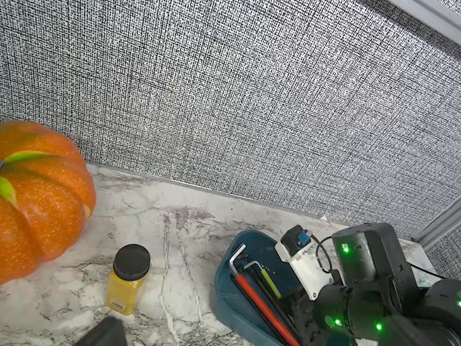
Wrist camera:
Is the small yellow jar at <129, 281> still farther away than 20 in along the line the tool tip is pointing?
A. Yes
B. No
B
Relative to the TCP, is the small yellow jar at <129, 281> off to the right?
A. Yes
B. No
B
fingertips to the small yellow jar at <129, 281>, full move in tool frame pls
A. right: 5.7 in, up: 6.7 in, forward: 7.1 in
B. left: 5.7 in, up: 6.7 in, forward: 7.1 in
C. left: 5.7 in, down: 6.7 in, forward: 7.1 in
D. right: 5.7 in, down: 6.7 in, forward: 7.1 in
C
